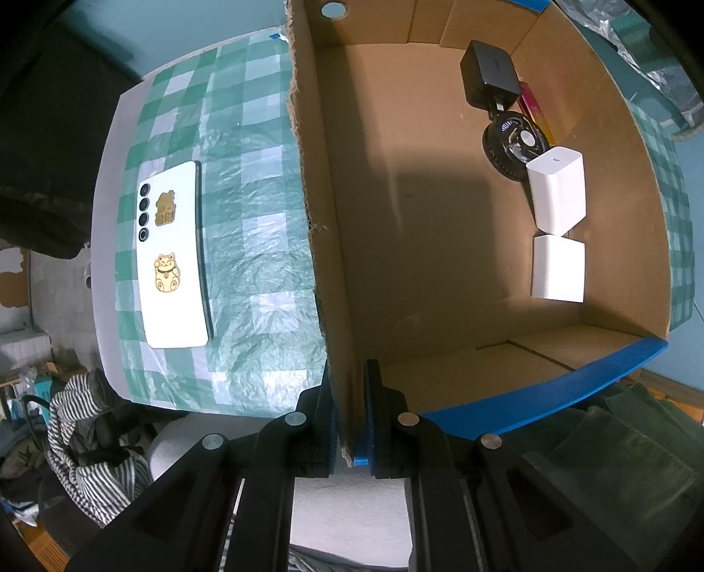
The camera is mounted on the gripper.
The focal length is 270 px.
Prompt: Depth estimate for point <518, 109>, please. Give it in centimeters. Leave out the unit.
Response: 17.8

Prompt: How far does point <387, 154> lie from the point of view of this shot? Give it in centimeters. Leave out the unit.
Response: 18.6

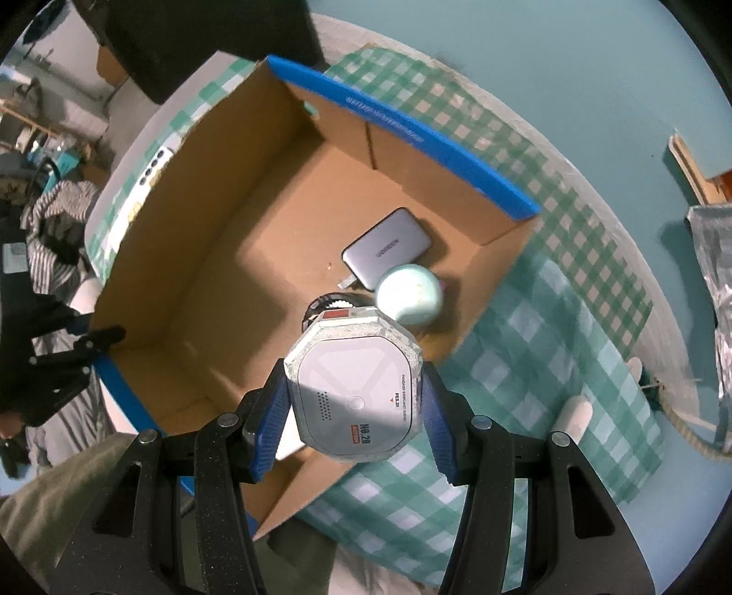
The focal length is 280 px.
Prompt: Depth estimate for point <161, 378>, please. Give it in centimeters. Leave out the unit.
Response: 23.4

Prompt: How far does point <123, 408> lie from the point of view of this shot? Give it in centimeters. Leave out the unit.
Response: 16.3

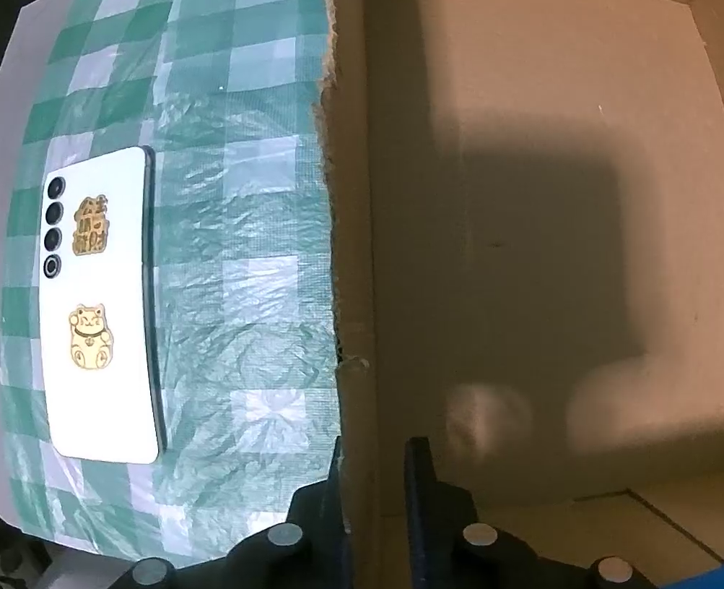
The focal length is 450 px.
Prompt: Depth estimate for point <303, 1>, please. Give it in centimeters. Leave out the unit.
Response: 20.7

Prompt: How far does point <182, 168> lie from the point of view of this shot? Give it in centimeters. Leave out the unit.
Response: 20.3

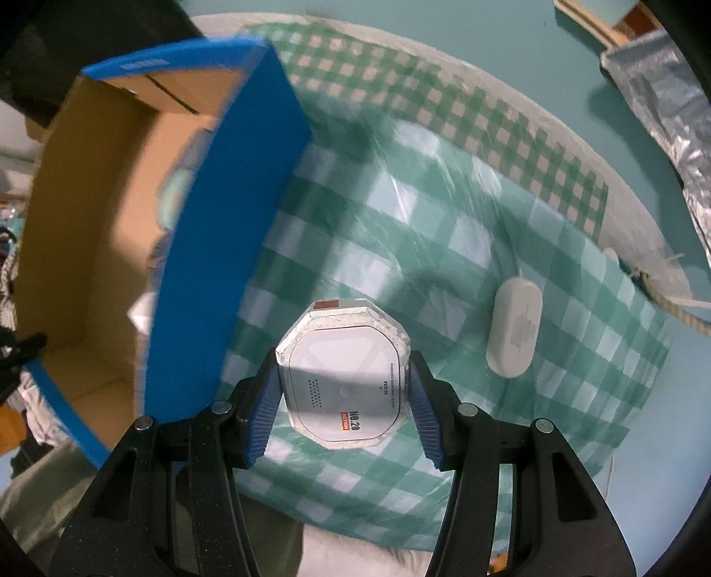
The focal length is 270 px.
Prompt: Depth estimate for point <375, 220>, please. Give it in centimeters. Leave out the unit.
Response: 19.5

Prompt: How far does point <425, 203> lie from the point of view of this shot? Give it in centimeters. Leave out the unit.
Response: 19.0

